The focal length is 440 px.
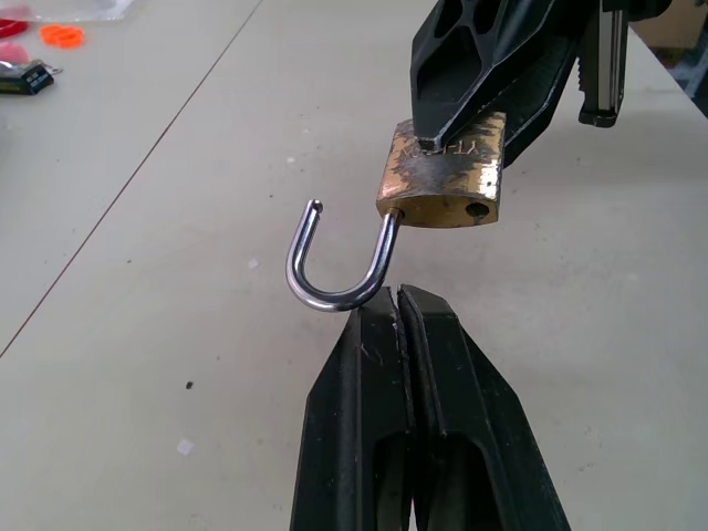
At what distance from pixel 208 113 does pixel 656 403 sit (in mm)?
324

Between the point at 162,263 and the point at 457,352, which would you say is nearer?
the point at 457,352

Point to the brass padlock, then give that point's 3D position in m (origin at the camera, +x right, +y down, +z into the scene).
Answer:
[441,177], at (0.019, -0.020, 0.097)

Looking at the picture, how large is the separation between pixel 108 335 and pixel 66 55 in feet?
1.147

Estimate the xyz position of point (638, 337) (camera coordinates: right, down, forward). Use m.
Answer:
(0.122, 0.031, 0.185)

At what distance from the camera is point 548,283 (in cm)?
20.7

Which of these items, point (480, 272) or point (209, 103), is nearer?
point (480, 272)

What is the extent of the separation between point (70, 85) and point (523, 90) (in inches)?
15.82

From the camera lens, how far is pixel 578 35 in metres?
0.111

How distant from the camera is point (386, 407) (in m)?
0.061

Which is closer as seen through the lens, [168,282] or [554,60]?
[554,60]

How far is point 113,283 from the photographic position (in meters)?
0.218

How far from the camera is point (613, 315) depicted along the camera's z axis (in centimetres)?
19.4

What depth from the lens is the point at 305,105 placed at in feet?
1.080

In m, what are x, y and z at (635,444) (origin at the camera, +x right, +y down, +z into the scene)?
(0.102, 0.064, 0.156)

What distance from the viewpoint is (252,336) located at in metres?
0.194

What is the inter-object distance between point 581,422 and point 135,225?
24.0 centimetres

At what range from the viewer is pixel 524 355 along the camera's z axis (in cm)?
18.2
